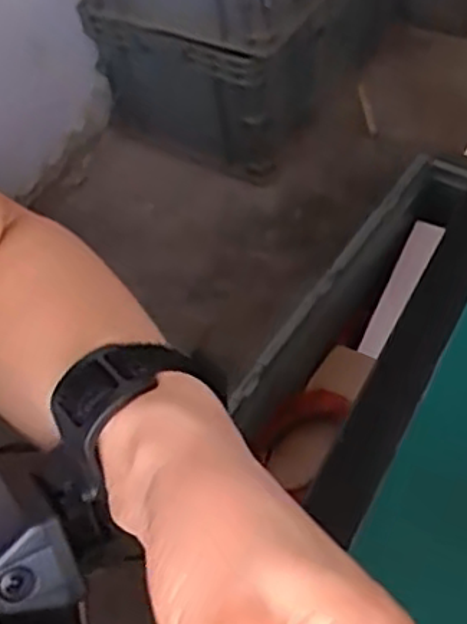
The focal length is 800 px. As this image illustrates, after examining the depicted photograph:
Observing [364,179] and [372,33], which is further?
[372,33]

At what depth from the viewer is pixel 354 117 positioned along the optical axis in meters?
1.716

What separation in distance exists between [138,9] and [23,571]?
4.573 ft

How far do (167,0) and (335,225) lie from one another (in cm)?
51.0

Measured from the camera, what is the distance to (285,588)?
0.200 metres

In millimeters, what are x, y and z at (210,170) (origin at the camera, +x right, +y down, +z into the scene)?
(-45, -296, 1745)

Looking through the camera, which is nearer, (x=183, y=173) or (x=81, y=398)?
(x=81, y=398)

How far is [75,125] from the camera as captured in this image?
5.868 feet

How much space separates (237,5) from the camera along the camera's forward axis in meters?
1.358

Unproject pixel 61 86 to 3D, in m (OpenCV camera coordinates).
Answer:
(-0.346, -0.453, 1.730)

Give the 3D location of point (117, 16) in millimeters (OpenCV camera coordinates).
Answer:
(-207, -532, 1547)

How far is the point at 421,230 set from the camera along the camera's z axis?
4.001 feet

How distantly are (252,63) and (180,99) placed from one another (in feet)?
0.819

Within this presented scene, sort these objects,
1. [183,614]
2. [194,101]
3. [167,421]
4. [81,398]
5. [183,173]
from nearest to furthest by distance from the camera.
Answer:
[183,614] → [167,421] → [81,398] → [194,101] → [183,173]

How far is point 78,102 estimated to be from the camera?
176.1 centimetres

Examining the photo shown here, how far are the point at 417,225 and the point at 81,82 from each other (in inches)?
33.55

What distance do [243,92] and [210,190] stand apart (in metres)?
0.325

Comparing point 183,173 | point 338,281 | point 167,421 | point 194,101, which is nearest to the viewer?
point 167,421

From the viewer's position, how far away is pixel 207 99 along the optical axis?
156.6 cm

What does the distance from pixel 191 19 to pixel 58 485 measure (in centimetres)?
129.3

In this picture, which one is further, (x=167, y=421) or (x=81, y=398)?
(x=81, y=398)

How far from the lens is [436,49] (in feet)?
6.047

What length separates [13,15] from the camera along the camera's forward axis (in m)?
1.644
